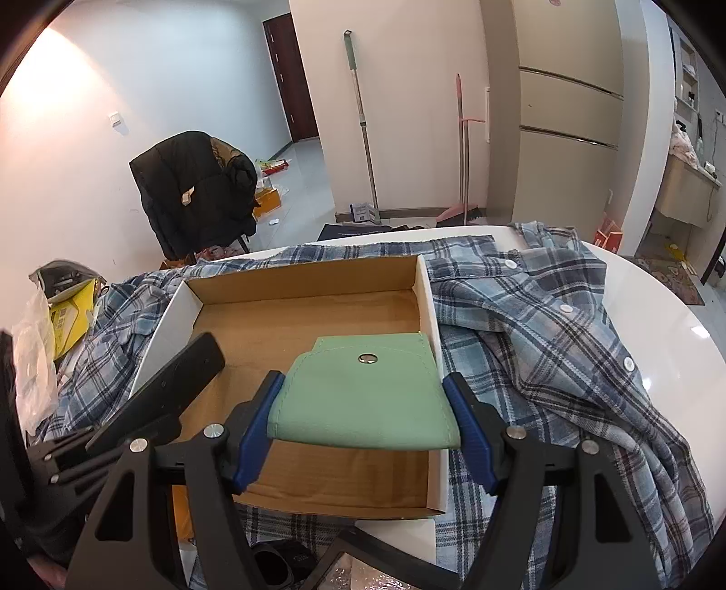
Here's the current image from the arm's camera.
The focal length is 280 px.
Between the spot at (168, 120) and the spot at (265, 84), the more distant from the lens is the spot at (265, 84).
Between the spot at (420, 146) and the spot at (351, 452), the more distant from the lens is the spot at (420, 146).
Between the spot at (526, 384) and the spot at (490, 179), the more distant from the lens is the spot at (490, 179).
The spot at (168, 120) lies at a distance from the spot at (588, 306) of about two hundred fifty-nine centimetres.
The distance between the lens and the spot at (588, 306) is nineteen centimetres.
